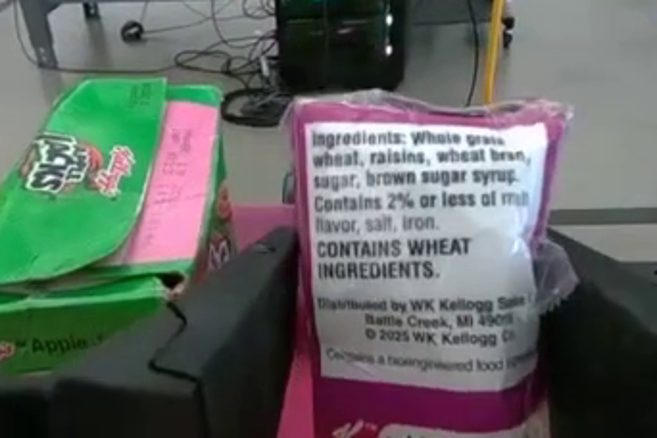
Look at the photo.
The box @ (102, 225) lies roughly 2 in from the fingertips.
